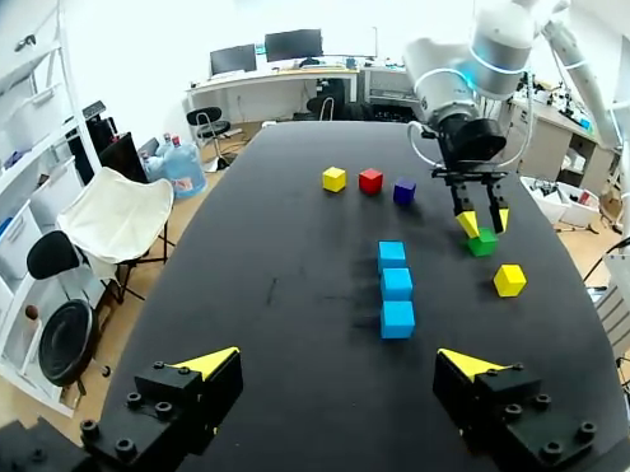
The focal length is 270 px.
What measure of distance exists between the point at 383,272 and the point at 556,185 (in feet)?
7.300

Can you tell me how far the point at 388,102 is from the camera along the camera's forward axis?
2528 millimetres

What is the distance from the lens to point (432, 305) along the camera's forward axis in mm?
289

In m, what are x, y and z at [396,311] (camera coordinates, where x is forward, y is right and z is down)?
(0.258, 0.083, 0.076)

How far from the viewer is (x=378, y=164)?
55.0 centimetres

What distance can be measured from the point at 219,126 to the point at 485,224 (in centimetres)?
223.9

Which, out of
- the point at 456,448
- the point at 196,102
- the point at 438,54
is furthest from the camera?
the point at 196,102

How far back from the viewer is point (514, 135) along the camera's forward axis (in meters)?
1.592

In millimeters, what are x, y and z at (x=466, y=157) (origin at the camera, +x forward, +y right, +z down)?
(332, 216, -119)

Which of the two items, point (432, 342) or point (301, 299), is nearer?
point (432, 342)

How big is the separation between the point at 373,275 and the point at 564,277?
32.6 cm

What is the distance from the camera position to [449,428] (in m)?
0.182

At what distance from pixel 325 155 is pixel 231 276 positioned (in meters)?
0.367

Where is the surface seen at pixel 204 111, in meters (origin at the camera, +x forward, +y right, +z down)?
(1.871, -0.905, -1.013)

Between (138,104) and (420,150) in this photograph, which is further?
(138,104)

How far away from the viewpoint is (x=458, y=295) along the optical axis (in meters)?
0.295

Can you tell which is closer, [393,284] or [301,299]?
[393,284]

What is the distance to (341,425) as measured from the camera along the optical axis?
0.202 m

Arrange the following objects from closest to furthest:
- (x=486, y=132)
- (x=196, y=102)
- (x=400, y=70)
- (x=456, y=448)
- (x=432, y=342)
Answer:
(x=456, y=448) < (x=432, y=342) < (x=486, y=132) < (x=400, y=70) < (x=196, y=102)

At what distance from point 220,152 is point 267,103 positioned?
3.580 feet

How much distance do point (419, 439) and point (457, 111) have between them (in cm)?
42.9

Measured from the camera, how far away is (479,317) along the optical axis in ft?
0.879

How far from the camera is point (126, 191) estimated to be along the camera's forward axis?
1.195m
